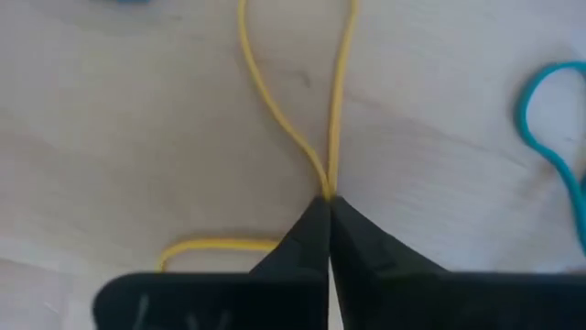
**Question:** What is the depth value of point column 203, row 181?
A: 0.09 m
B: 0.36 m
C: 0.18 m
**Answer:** A

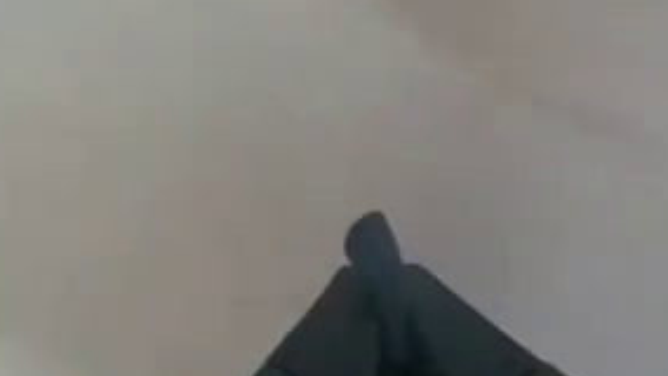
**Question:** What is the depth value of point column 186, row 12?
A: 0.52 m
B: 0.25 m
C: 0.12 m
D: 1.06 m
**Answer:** C

